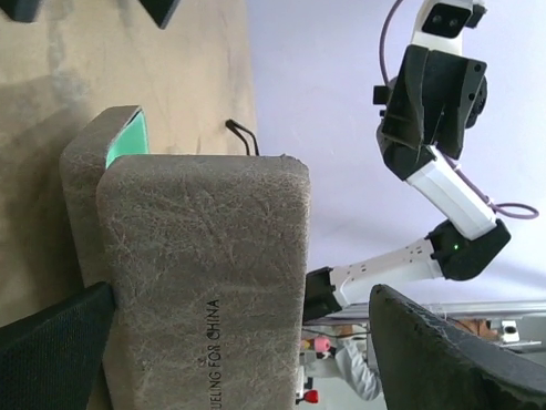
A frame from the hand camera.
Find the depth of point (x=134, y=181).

12.4 centimetres

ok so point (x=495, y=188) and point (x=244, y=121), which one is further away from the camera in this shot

point (x=495, y=188)

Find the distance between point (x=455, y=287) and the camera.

114.9 centimetres

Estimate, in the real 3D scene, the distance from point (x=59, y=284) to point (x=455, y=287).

114.8 centimetres

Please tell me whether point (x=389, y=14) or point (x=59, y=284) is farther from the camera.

point (x=389, y=14)

